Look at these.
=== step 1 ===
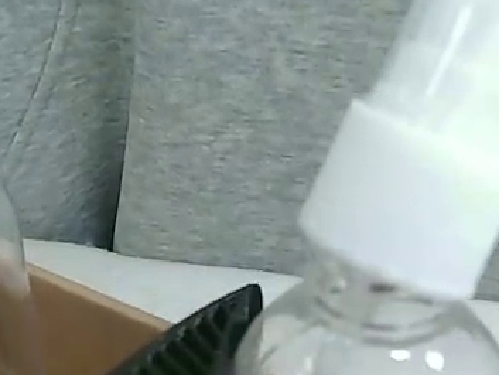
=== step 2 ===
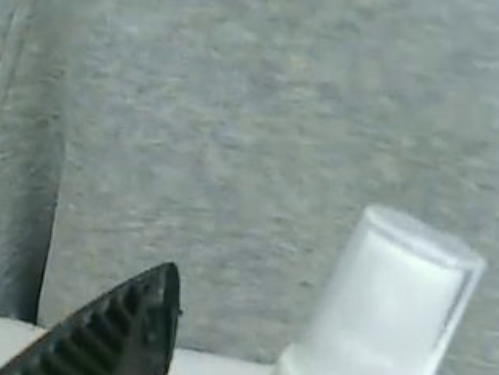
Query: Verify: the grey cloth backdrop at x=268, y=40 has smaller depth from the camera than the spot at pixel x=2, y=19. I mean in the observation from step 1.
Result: yes
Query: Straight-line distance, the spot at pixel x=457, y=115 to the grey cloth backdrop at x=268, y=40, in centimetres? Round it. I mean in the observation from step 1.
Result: approximately 14 centimeters
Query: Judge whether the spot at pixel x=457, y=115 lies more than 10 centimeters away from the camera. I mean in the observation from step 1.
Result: no
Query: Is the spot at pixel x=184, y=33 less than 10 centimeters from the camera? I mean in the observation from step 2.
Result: no
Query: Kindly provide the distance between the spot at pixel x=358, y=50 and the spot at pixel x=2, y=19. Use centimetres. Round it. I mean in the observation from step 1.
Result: approximately 14 centimeters
